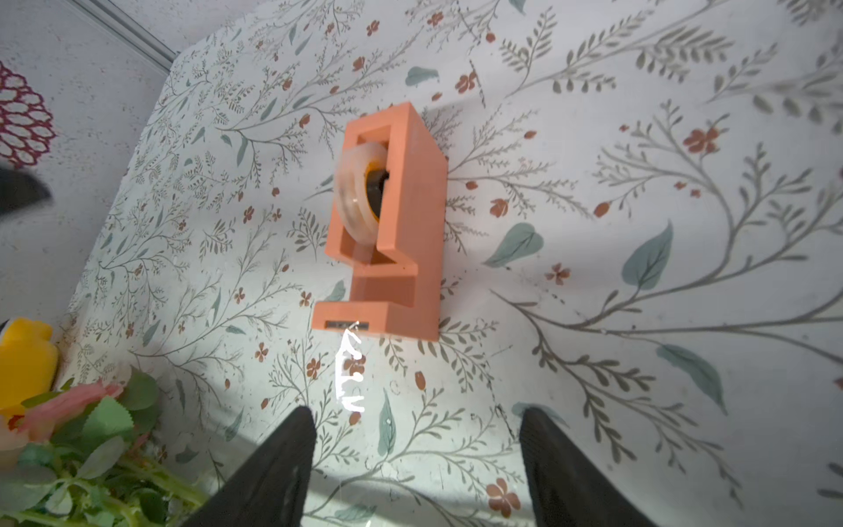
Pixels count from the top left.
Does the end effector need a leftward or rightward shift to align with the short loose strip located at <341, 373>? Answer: left
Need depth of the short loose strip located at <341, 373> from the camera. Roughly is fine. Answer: 20 cm
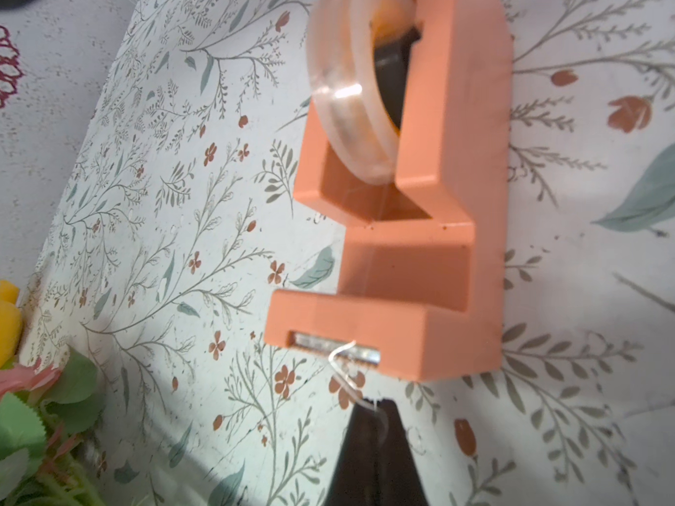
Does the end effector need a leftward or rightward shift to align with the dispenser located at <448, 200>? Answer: right
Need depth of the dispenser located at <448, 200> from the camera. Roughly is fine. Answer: 7 cm
